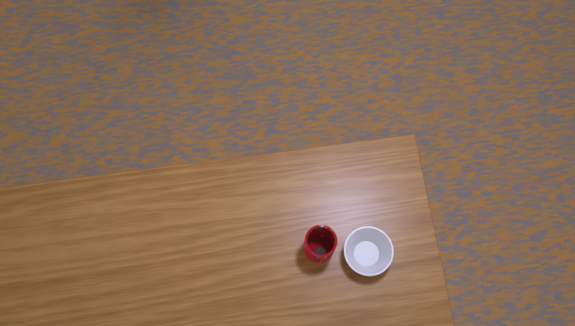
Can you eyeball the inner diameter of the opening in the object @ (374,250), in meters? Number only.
0.08
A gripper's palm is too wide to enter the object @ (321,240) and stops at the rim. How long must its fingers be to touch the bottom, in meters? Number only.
0.07
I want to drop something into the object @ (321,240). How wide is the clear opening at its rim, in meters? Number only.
0.05
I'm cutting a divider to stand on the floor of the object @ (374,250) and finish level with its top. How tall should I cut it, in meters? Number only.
0.03
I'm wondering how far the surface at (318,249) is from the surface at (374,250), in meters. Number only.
0.11
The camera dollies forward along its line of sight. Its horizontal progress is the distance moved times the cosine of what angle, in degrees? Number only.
73
